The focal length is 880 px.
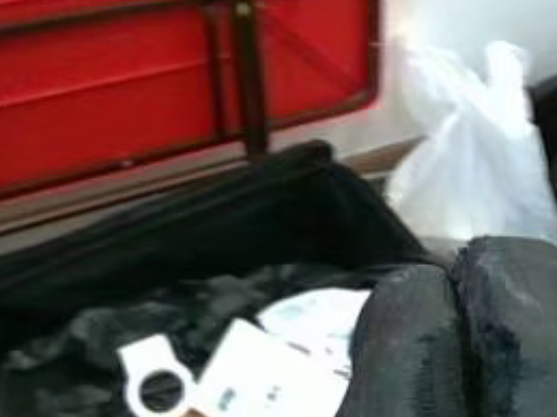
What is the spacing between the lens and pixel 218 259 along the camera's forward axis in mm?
1000

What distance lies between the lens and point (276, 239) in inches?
40.41

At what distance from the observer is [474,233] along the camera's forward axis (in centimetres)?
126.5

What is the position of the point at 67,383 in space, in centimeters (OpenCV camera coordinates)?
(-20.0, 16.9, 90.1)

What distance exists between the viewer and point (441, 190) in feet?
4.198

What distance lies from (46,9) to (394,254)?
1.670 ft

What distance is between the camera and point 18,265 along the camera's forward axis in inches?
35.14

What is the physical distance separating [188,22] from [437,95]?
39.4cm

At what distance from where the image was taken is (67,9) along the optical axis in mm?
1080

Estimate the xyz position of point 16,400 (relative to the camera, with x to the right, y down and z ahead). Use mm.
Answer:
(-228, 169, 828)

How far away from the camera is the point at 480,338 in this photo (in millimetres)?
77

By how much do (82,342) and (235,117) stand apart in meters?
0.440

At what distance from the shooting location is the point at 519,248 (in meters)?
0.093

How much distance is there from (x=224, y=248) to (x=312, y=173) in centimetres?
13.1

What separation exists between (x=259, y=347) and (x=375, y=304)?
807mm

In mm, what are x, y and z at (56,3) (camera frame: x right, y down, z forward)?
(-260, -246, 1071)

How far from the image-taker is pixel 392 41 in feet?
4.521
